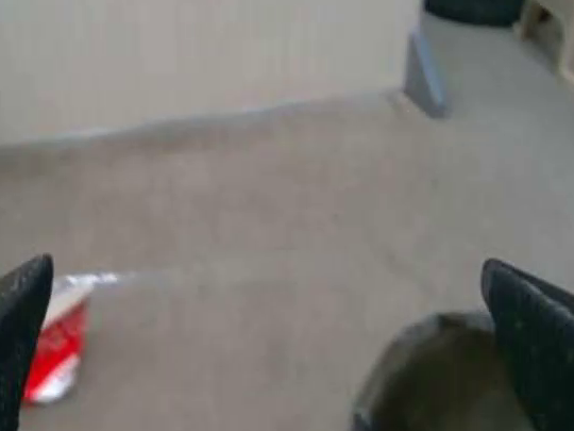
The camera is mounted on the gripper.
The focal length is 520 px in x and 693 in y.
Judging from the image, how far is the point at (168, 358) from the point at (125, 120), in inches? 23.2in
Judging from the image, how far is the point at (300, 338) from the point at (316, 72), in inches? 25.3in
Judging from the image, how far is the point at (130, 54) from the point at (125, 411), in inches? 26.2in
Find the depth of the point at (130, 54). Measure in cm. 109.9cm
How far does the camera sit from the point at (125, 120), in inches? 45.1in
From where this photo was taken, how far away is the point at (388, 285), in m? 0.813m
